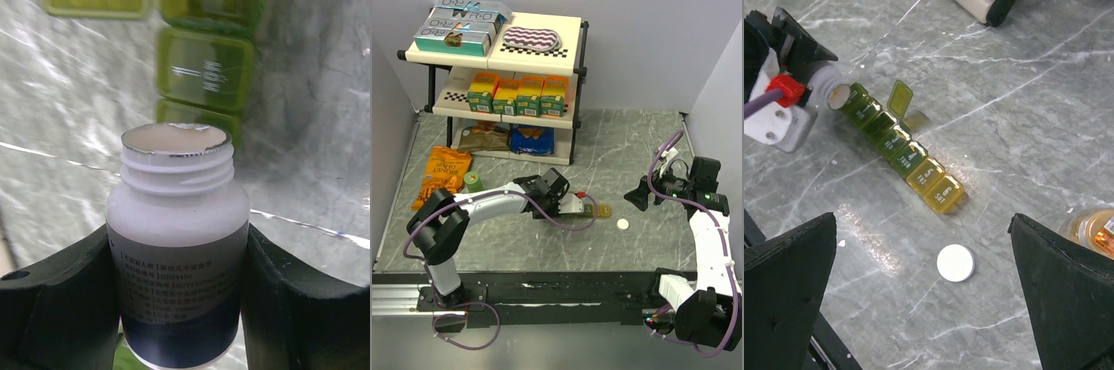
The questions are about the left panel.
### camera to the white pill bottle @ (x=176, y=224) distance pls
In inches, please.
3.3 in

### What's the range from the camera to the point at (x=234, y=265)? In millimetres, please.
98 mm

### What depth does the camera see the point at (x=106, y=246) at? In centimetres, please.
10.5 cm

